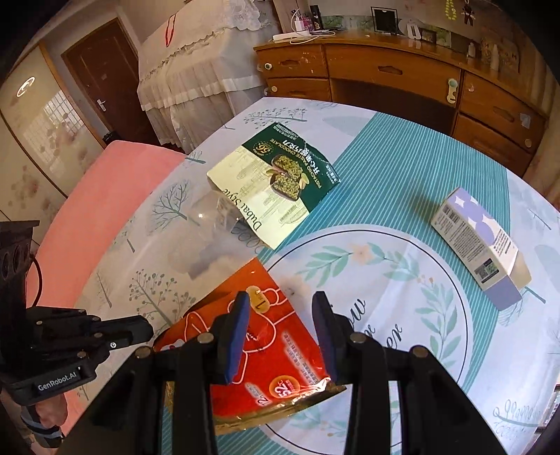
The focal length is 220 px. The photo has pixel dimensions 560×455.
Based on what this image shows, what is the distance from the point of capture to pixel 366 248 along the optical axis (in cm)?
17.3

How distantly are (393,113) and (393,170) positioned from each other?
63.2 cm

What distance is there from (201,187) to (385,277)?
0.808 feet

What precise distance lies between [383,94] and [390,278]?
29.33 inches

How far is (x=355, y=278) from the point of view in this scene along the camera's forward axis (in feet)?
0.536

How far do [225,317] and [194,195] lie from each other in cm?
21.7

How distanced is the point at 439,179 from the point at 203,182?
0.300 metres

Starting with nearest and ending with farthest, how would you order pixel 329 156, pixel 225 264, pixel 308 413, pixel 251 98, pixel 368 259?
1. pixel 308 413
2. pixel 368 259
3. pixel 225 264
4. pixel 329 156
5. pixel 251 98

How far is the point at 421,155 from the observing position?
0.209 meters

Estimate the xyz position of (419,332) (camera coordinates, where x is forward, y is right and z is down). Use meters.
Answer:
(0.128, 0.106, 0.069)

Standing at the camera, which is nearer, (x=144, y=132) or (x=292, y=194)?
(x=292, y=194)

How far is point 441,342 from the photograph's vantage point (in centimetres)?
11.7

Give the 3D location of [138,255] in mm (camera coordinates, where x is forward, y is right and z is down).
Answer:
(241, -191, 19)

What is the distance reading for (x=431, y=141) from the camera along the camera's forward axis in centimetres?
21.8

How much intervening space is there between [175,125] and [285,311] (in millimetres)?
1609

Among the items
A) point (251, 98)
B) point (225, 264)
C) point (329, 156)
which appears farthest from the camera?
point (251, 98)

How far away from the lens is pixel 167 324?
7.15 inches

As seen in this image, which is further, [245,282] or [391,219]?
[391,219]

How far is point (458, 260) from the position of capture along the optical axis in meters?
0.142

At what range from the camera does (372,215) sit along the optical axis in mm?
187

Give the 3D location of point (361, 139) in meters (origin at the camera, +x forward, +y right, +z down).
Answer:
(0.244, 0.105, -0.133)

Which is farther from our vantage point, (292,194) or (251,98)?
(251,98)

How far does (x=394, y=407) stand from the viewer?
10.4 cm
